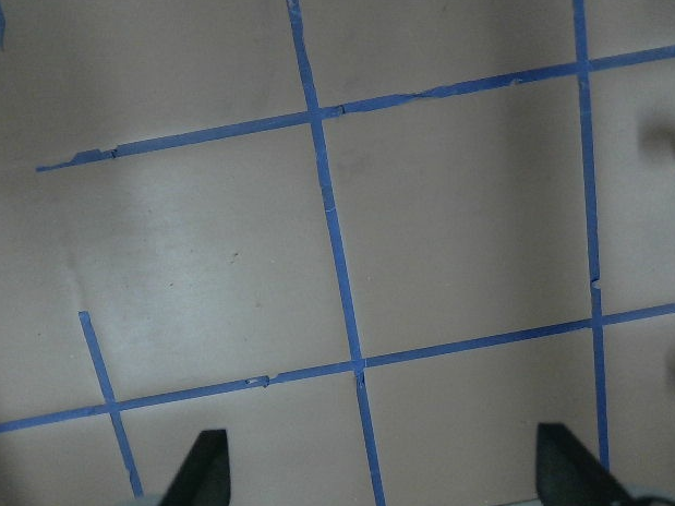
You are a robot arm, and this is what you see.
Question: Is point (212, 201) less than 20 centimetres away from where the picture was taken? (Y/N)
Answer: N.

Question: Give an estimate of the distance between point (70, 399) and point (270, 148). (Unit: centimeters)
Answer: The 3D distance between point (70, 399) and point (270, 148) comes to 31.7 centimetres.

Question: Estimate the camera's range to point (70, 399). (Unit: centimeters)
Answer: In this image, the depth of point (70, 399) is roughly 50.1 centimetres.

